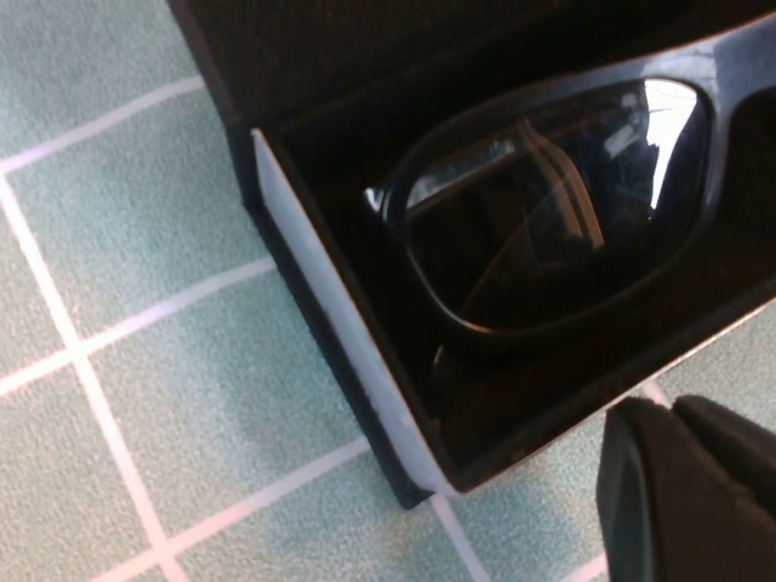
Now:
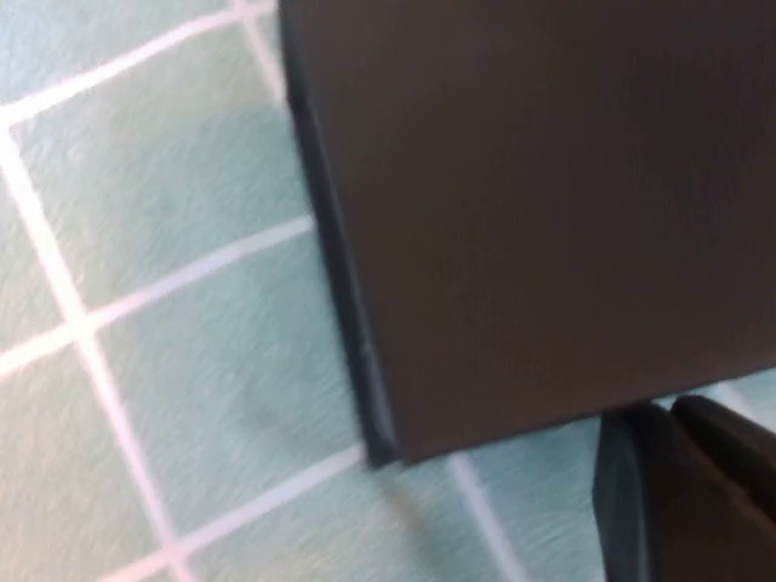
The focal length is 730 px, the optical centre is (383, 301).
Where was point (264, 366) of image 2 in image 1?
[242, 385]
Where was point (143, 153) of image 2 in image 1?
[131, 198]
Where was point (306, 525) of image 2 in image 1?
[280, 524]
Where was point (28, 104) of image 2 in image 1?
[25, 155]
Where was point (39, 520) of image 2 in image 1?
[39, 527]
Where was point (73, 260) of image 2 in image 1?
[68, 293]
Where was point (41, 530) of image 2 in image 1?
[42, 536]
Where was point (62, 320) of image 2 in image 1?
[59, 346]
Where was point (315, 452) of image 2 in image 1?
[288, 460]
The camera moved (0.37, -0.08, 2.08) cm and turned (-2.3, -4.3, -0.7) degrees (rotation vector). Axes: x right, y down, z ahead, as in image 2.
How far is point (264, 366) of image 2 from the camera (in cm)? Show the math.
Match in image 1: (242, 385)
Lens distortion: small
With the camera's turn undone = (242, 385) rotated by (2.3, 4.3, 0.7) degrees = (298, 353)
Disparity in x = 298 - 264 = 34 px
Pixels from centre = 298 - 383 = -85 px
Depth = (focal length × move right - pixels from centre × move ahead) / disparity = (730 × 0.37 - (-85) × 2.08) / 34 = (270.1 - (-176.8)) / 34 = 446.9 / 34 = 13.1 cm
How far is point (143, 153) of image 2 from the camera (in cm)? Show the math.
Match in image 1: (131, 198)
Lens distortion: small
With the camera's turn undone = (131, 198) rotated by (2.3, 4.3, 0.7) degrees = (191, 168)
Disparity in x = 191 - 143 = 48 px
Pixels from centre = 191 - 383 = -192 px
Depth = (focal length × move right - pixels from centre × move ahead) / disparity = (730 × 0.37 - (-192) × 2.08) / 48 = (270.1 - (-399.36)) / 48 = 669.46 / 48 = 13.9 cm
